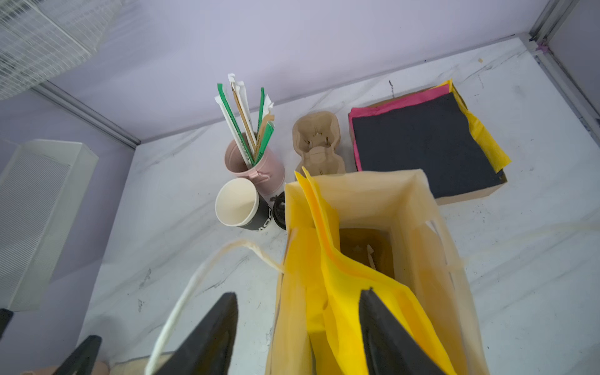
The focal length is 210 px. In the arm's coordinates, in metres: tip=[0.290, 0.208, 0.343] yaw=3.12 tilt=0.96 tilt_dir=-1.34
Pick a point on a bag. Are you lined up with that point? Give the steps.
Bag: at (406, 202)
Spot straight below the gripper: (355, 292)
Offset right in the image ≈ 0.074 m
Offset up in the image ≈ 0.076 m
Image right, in the arm's axes = (cos(yaw), sin(yaw)) = (cos(3.12), sin(3.12)) = (-1.000, 0.022)
Image up, in the arm's axes = (-sin(yaw), cos(yaw)) = (-0.022, -1.000)
Move = offset right × image right + offset up × image up = 0.074 × (-1.000, 0.022) + 0.076 × (-0.022, -1.000) = (-0.076, -0.074) m
Goal = tip + move = (0.290, 0.208) + (-0.076, -0.074) = (0.214, 0.134) m
Distance to move = √((-0.076)² + (-0.074)²) = 0.106 m
Lined up (within 0.02 m)? 0.106 ≥ 0.02, so no
